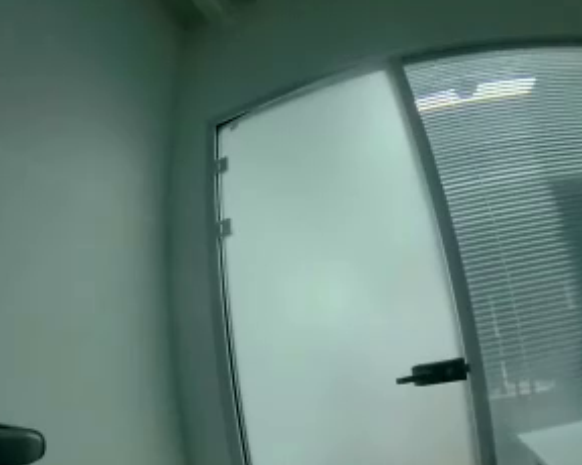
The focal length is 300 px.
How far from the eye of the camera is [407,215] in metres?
1.051

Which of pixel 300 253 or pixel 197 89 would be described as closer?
pixel 300 253

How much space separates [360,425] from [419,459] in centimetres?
23.6

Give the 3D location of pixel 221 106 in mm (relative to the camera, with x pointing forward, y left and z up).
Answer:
(1590, 361, 652)

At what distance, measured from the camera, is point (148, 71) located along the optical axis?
1644mm

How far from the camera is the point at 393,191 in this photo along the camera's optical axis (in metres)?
1.101

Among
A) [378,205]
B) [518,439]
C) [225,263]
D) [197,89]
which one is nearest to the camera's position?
[518,439]

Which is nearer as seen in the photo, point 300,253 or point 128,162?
point 300,253

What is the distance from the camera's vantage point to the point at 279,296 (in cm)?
114.0

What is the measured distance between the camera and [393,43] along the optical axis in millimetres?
1322

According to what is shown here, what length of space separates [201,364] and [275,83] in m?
1.324

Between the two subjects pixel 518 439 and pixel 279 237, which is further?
pixel 279 237

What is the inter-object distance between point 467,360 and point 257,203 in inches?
39.78

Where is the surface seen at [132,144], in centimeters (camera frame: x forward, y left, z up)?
(142.1, 74.3, 43.2)

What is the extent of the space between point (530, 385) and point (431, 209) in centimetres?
69.5

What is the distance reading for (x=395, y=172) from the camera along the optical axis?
44.21 inches

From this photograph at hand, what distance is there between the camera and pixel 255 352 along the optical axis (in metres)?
1.106

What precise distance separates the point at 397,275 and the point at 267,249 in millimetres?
516

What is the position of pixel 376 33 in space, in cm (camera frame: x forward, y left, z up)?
(137.7, -37.4, 97.7)

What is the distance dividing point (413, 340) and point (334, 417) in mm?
390

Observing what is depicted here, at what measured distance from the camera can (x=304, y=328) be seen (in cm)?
106.1

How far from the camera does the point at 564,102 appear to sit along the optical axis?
0.960 meters

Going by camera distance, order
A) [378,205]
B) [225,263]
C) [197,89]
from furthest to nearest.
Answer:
[197,89] → [225,263] → [378,205]
